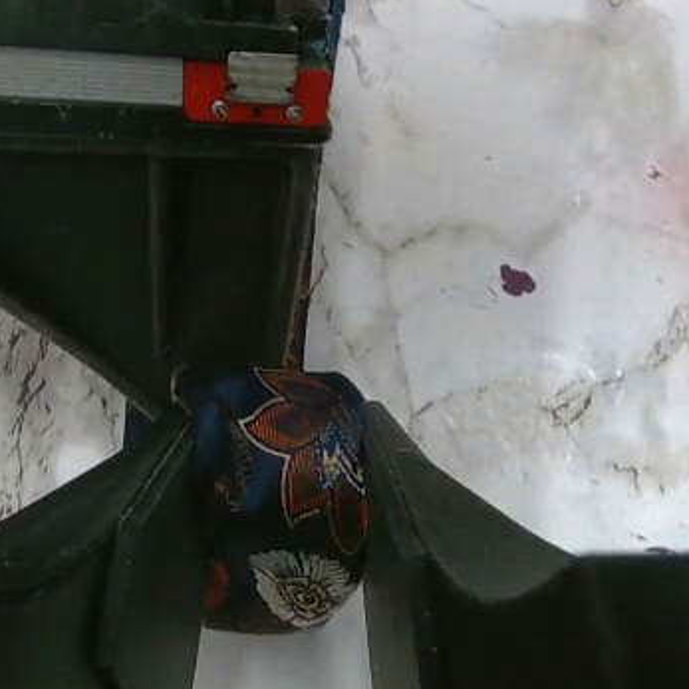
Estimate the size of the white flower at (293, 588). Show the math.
Real span ≈ 1.6 cm
Endpoints: (257, 588), (352, 588)
Span in pixels = 352 - 257 = 95 px
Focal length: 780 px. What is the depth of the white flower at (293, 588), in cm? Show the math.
Depth = focal length · real span / span in pixels = 780 · 1.6 / 95 = 13.1 cm
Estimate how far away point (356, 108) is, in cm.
20.6
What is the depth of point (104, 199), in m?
0.128
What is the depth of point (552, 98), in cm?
20.9
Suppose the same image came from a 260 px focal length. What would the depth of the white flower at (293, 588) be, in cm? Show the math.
Depth = focal length · real span / span in pixels = 260 · 1.6 / 95 = 4.4 cm
